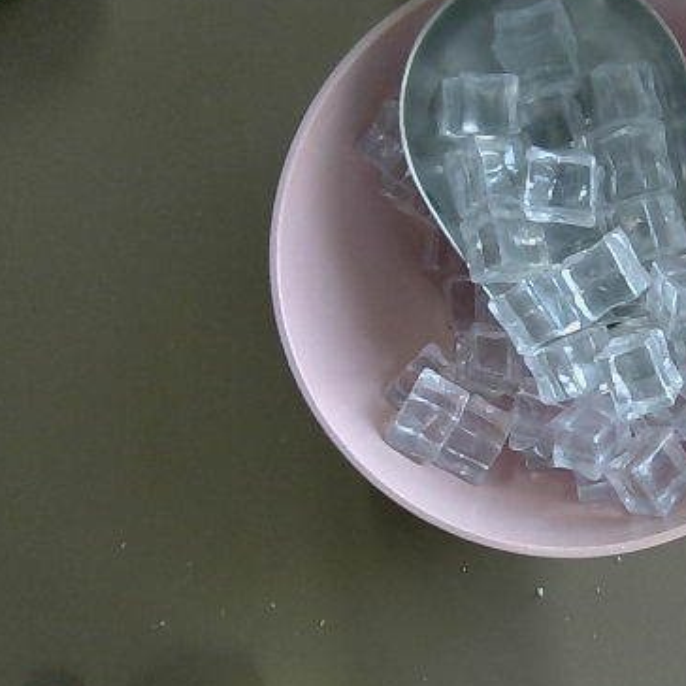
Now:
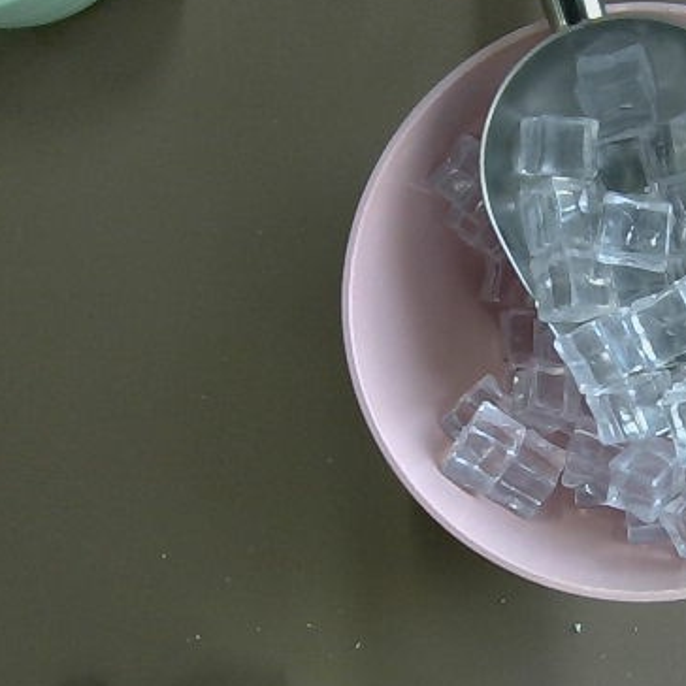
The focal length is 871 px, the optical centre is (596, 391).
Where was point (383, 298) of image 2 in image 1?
[315, 270]
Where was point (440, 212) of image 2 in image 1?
[371, 181]
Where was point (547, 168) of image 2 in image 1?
[469, 127]
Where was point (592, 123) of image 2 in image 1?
[512, 79]
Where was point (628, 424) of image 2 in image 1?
[568, 383]
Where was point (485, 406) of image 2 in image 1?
[426, 373]
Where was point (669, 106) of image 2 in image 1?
[591, 58]
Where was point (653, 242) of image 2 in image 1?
[580, 196]
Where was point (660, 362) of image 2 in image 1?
[595, 317]
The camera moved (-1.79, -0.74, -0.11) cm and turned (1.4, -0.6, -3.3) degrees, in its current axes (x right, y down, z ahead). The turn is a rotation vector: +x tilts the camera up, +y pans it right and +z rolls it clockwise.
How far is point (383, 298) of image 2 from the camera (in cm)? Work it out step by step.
Match in image 1: (315, 270)
Lens distortion: small
With the camera's turn undone = (315, 270) rotated by (-1.4, 0.6, 3.3) degrees = (333, 276)
Shift in x = 333 - 383 = -50 px
Pixels from centre = 333 - 596 = -263 px
Depth = (focal length × move right - pixels from centre × move ahead) / shift = (871 × (-1.79) - (-263) × (-0.11)) / (-50) = (-1559.09 - 28.93) / (-50) = -1588.02 / (-50) = 31.8 cm
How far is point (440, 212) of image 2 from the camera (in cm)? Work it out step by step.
Match in image 1: (371, 181)
Lens distortion: small
With the camera's turn undone = (371, 181) rotated by (-1.4, 0.6, 3.3) degrees = (394, 192)
Shift in x = 394 - 440 = -46 px
Pixels from centre = 394 - 596 = -202 px
Depth = (focal length × move right - pixels from centre × move ahead) / shift = (871 × (-1.79) - (-202) × (-0.11)) / (-46) = (-1559.09 - 22.22) / (-46) = -1581.31 / (-46) = 34.4 cm
